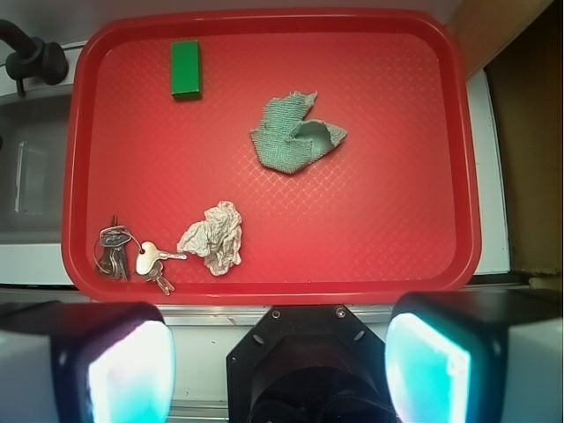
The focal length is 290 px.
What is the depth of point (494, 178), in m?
0.311
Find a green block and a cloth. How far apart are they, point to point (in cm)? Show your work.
Green block: pixel (186, 70), depth ≈ 30.9 cm
Cloth: pixel (291, 142), depth ≈ 29.9 cm
Difference across the image ≈ 13.9 cm
Depth difference = 30.9 − 29.9 = 1.0 cm
Total distance = √(difference across the image² + depth difference²) = √(13.9² + 1.0²) = 13.9 cm
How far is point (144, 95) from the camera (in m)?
0.311
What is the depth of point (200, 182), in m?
0.302
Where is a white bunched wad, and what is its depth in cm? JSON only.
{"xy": [216, 236], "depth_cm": 28.6}
